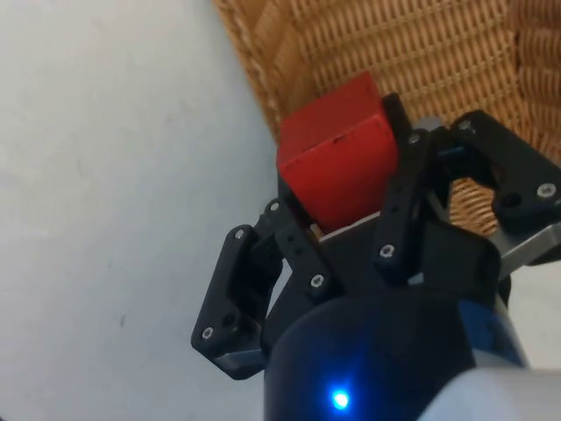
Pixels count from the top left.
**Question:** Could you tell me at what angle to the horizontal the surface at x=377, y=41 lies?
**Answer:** 2°

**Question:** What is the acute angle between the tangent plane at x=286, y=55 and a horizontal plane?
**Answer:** 69°

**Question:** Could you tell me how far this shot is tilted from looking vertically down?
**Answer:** 37°

